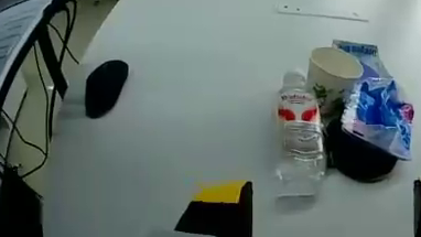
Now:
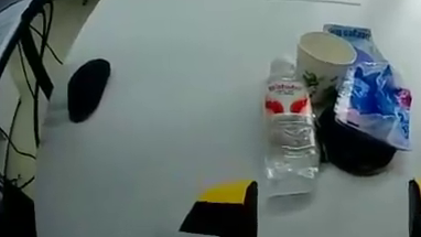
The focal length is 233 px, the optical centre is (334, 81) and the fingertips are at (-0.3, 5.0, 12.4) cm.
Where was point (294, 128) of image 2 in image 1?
[304, 135]
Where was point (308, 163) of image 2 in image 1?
[315, 167]
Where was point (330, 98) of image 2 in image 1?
[337, 109]
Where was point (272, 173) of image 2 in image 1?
[282, 175]
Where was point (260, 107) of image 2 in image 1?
[273, 114]
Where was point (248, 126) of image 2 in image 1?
[260, 131]
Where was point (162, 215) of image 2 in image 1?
[171, 211]
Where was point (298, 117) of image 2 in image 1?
[308, 125]
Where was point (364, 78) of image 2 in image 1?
[369, 92]
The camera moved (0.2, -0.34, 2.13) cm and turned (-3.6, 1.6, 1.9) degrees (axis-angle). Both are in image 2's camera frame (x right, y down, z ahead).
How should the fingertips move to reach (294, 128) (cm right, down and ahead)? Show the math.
Same point in image 1: (304, 135)
Lens distortion: small
Corrected for the turn = (304, 135) rotated by (3.6, -1.6, -1.9) degrees = (299, 121)
Disparity in y = 121 − 128 = -7 px, too small to triangulate
Depth by eye ≈ 22.0 cm
Right of the camera ≈ -3.9 cm
Down from the camera ≈ 4.6 cm
Offset = (right, down, depth) − fingertips = (-3.9, 4.6, 22.0) − (-0.3, 5.0, 12.4) = (-3.6, -0.4, 9.6) cm
Is that point where the fingertips would close? no
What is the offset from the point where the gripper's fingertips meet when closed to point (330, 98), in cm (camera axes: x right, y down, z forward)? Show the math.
Same point in image 1: (337, 109)
Lens distortion: small
Corrected for the turn = (337, 109) rotated by (3.6, -1.6, -1.9) degrees = (331, 94)
Disparity in y = 94 − 98 = -4 px, too small to triangulate
Depth by eye ≈ 31.1 cm
Right of the camera = (x − centre x) × depth ÷ focal length = (330 − 334) × 31.1 ÷ 233 = -0.5 cm
Down from the camera = (y − centre y) × depth ÷ focal length = (98 − 81) × 31.1 ÷ 233 = 2.3 cm
Offset = (right, down, depth) − fingertips = (-0.5, 2.3, 31.1) − (-0.3, 5.0, 12.4) = (-0.2, -2.7, 18.7) cm
Is that point where the fingertips would close? no
